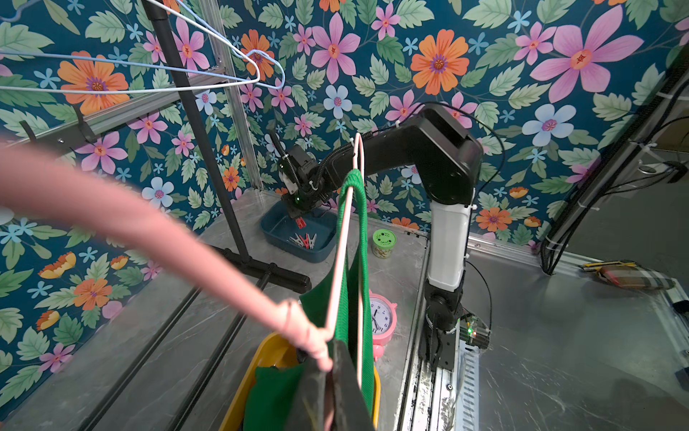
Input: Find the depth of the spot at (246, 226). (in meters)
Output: 0.834 meters from the camera.
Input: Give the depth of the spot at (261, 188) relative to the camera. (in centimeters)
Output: Close to 102.3 centimeters.
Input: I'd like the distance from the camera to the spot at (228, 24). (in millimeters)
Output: The spot at (228, 24) sits about 667 millimeters away.
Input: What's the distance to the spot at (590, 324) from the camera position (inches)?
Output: It's roughly 23.5 inches from the lens.
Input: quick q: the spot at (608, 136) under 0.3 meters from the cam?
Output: no
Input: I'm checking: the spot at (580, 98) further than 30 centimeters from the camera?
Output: yes
